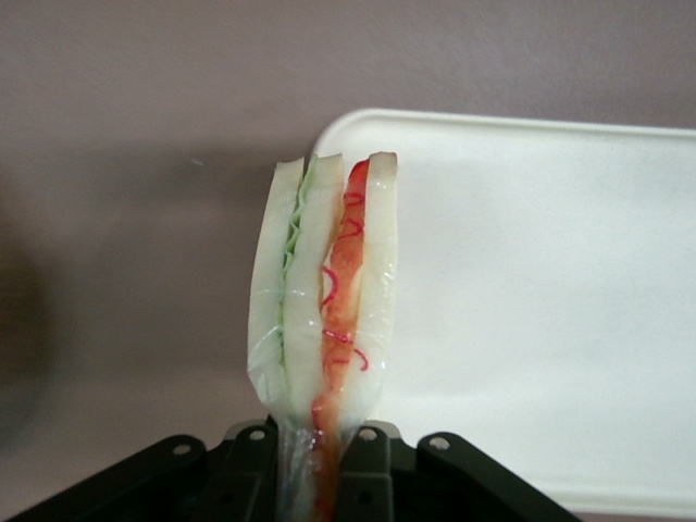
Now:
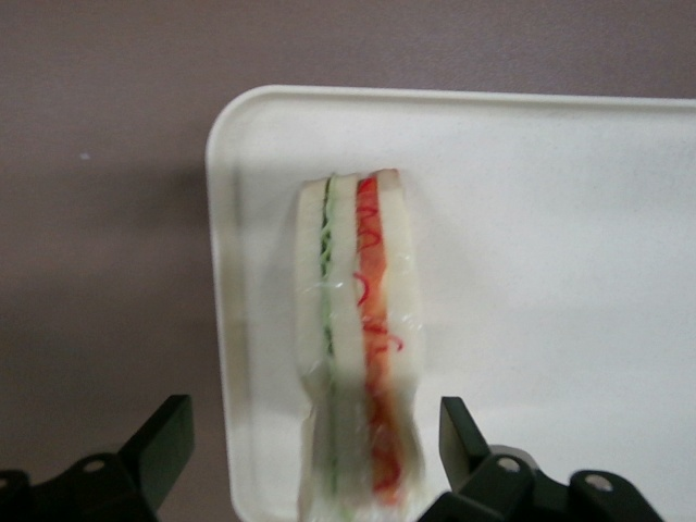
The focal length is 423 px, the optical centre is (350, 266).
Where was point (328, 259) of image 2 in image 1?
moved
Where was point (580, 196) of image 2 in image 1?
[624, 209]
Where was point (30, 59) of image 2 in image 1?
[162, 78]
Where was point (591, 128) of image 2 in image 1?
[639, 153]
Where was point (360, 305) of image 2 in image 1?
moved
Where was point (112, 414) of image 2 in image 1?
[201, 384]
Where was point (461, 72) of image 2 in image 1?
[532, 101]
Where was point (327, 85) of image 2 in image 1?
[416, 108]
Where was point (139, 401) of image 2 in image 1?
[226, 374]
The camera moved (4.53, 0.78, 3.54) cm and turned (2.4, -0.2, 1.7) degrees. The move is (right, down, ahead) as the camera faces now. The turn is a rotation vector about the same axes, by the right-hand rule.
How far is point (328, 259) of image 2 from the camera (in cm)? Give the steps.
Match in image 1: it moved, so can't triangulate
Estimated depth: about 16.6 cm
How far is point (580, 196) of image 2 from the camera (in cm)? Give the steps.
Match in image 1: (624, 209)
Lens distortion: small
Corrected for the turn = (624, 209) rotated by (-2.4, 0.2, -1.7) degrees = (623, 219)
Disparity in x = 623 - 580 = 43 px
Pixels from centre = 623 - 350 = 273 px
Depth = (focal length * move right - pixels from centre * move ahead) / disparity = (423 * 4.53 - 273 * 3.54) / 43 = (1916.19 - 966.42) / 43 = 949.77 / 43 = 22.1 cm
